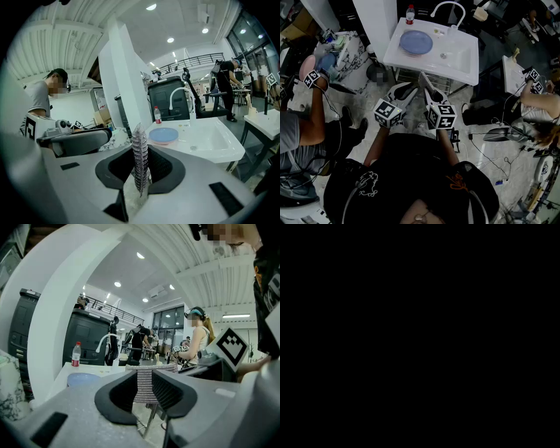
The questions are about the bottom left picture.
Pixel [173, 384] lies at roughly 6.3 centimeters from the camera.
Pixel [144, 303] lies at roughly 665.8 centimeters from the camera.
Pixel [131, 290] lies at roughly 529.2 centimeters from the camera.
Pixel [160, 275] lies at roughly 338.5 centimeters from the camera.
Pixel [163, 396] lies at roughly 7.6 centimeters from the camera.
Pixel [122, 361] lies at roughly 119.5 centimeters from the camera.
